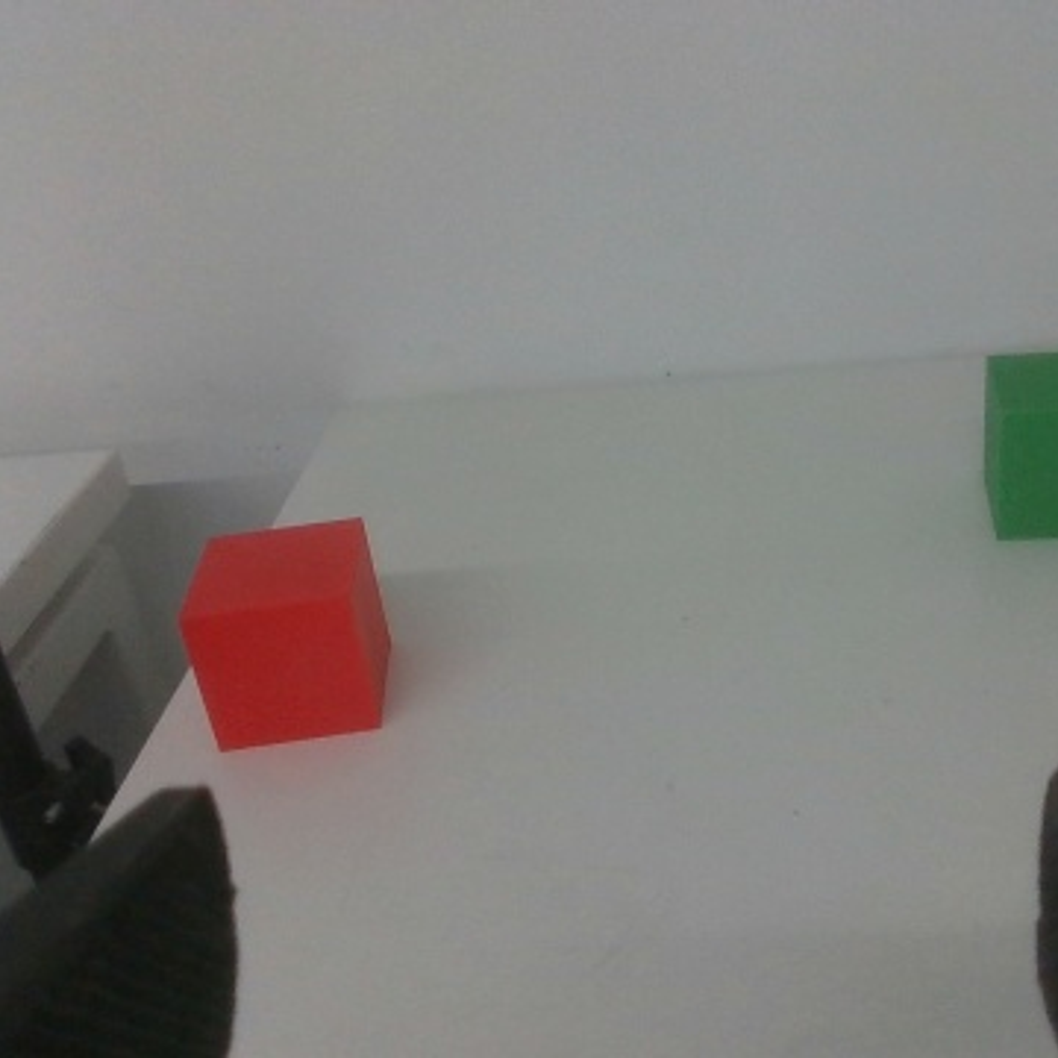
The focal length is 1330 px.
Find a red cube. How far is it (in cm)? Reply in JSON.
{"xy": [283, 612], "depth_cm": 39.7}
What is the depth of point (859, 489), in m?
0.539
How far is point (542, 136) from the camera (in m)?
0.591
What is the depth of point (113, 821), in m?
0.412
